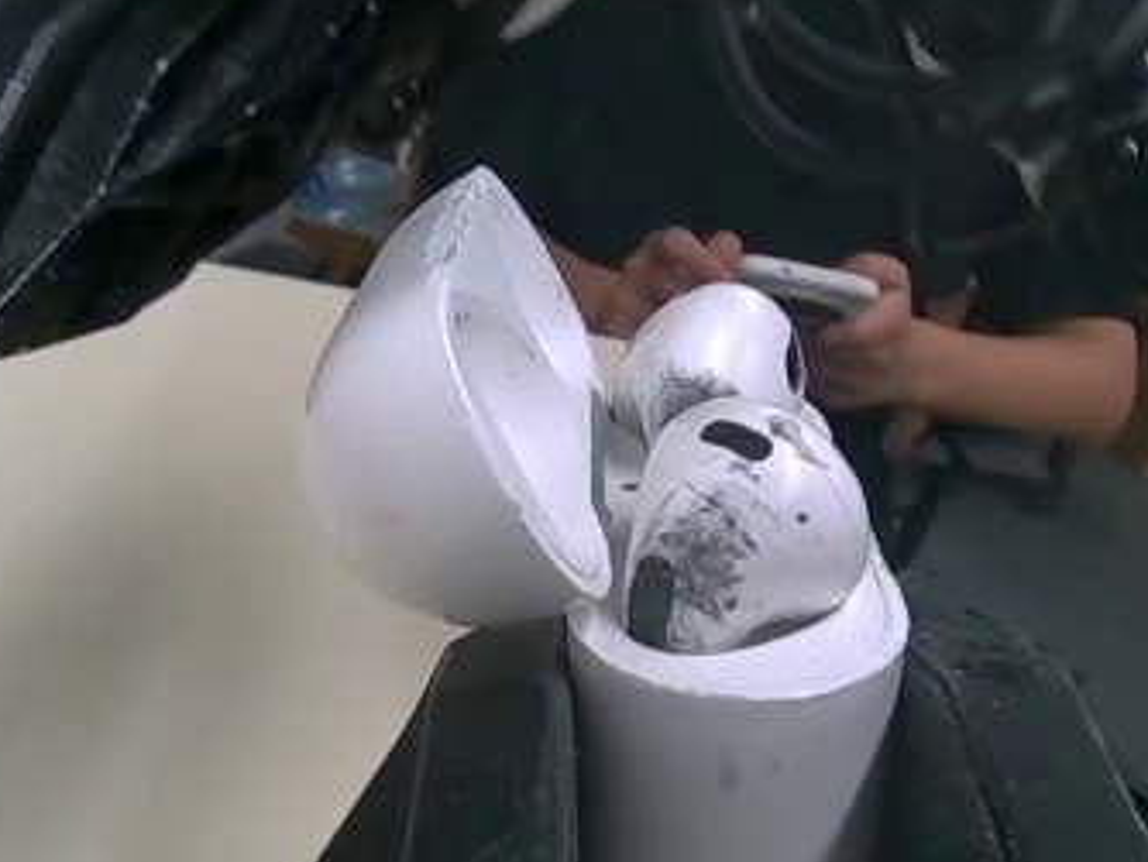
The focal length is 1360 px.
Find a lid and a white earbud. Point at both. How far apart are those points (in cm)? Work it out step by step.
Lid: at (451, 386), depth ≈ 7.8 cm
White earbud: at (751, 516), depth ≈ 7.9 cm
Gap across the image ≈ 1.9 cm
Depth gap = 7.9 − 7.8 = 0.1 cm
Straight-line distance = √(gap across the image² + depth gap²) = √(1.9² + 0.1²) = 1.9 cm
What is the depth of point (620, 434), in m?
0.090
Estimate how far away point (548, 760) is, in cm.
7.1
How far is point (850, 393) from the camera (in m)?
0.799
